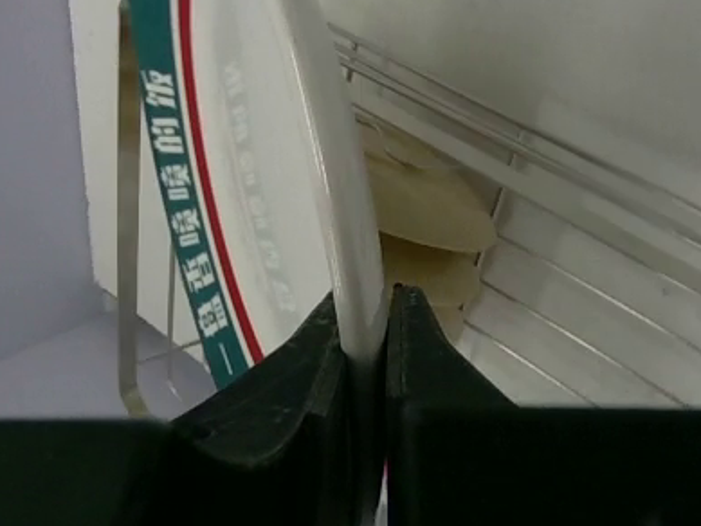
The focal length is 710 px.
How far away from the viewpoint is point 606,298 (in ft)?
1.107

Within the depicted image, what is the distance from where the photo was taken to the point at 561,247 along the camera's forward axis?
34.7 cm

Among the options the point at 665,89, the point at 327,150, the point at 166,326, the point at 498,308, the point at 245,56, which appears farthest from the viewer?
the point at 166,326

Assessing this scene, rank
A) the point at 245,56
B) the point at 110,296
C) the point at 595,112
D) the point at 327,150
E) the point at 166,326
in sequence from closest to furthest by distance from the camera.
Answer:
1. the point at 327,150
2. the point at 245,56
3. the point at 595,112
4. the point at 166,326
5. the point at 110,296

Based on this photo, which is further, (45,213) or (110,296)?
(110,296)

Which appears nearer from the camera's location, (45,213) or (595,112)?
(595,112)

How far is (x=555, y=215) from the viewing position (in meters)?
0.342

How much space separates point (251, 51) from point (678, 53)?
7.34 inches

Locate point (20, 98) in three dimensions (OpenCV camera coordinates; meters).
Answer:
(-0.273, -0.138, 0.597)

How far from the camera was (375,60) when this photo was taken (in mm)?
391

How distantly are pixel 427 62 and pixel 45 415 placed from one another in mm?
469

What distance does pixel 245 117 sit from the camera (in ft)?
0.700

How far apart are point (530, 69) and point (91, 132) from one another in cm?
44.1

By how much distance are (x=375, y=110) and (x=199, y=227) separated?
0.171 meters

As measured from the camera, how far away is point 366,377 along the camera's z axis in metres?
0.113

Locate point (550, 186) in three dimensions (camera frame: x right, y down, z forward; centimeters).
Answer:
(9.9, -3.8, 33.9)

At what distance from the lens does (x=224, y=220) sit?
9.86 inches

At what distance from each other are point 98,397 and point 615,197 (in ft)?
1.670

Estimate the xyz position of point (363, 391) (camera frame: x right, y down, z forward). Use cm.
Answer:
(0.2, 2.0, 11.3)

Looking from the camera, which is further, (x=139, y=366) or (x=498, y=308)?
(x=139, y=366)

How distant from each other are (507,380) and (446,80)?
0.563 ft

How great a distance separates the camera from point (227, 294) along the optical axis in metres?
0.258

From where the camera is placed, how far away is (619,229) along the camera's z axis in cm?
32.1
